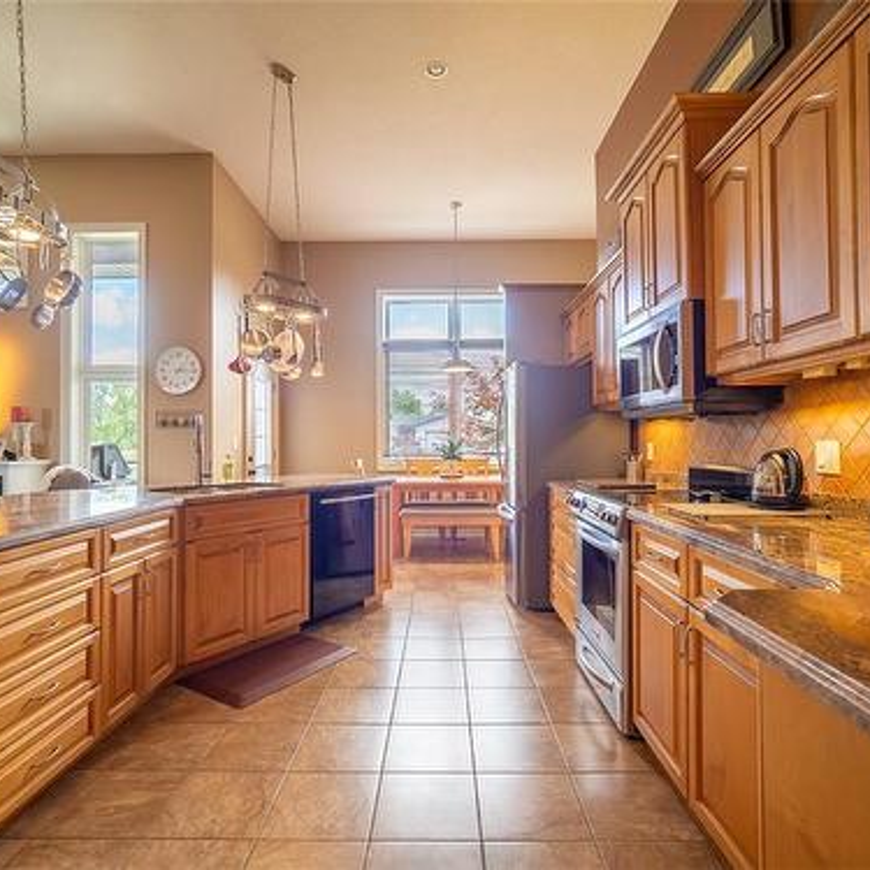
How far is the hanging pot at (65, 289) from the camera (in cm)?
263.5
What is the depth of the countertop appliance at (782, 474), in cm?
185.2
